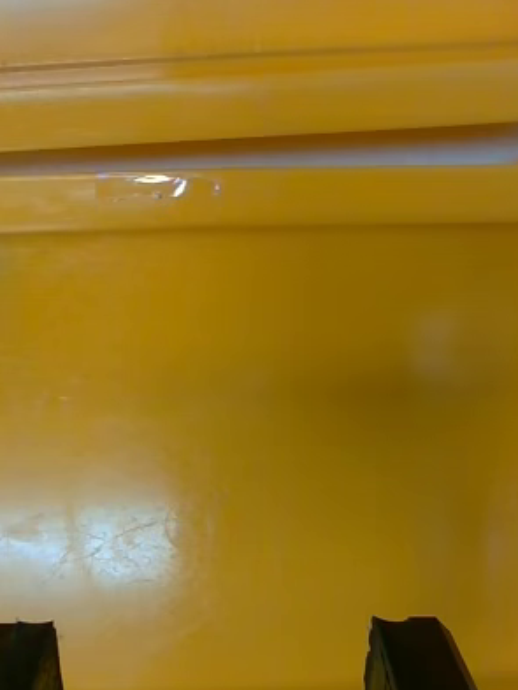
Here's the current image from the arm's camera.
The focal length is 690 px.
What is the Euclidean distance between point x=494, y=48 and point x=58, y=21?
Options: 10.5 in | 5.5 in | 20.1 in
5.5 in
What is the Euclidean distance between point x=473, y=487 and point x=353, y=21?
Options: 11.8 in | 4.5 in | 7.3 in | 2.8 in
7.3 in
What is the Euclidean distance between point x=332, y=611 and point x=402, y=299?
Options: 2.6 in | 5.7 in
5.7 in
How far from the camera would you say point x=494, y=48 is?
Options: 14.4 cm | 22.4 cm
22.4 cm
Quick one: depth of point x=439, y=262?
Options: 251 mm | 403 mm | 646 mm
251 mm
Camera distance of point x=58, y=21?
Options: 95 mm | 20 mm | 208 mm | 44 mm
208 mm
